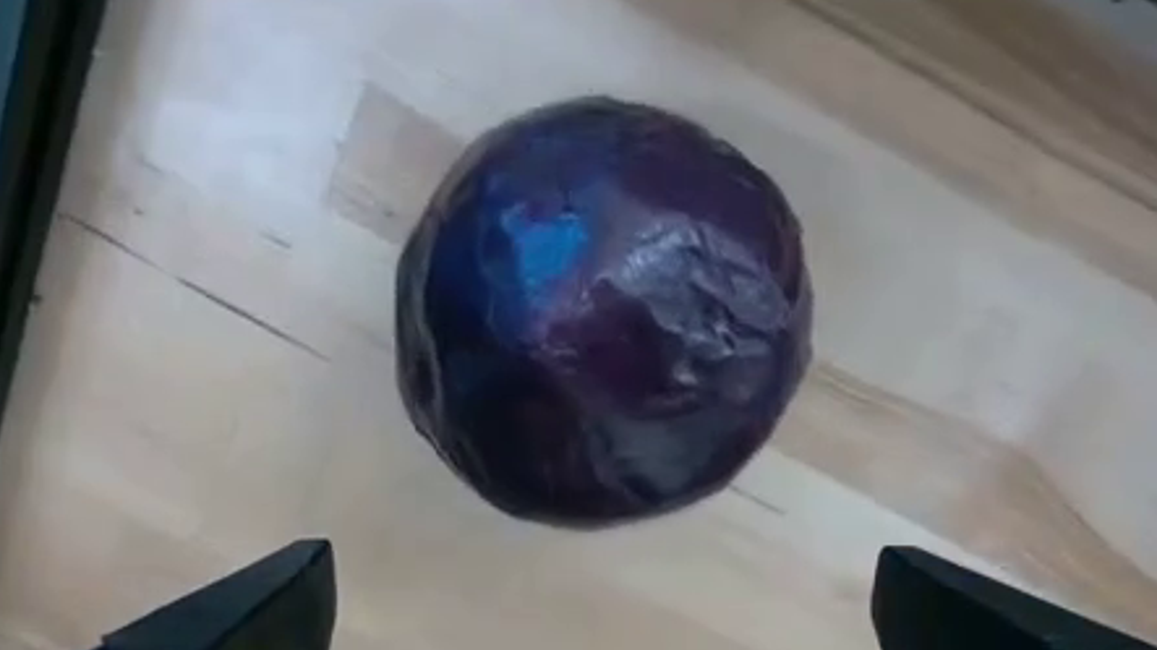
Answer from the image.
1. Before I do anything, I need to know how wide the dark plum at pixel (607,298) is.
0.062 m
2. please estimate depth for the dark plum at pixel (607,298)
0.114 m
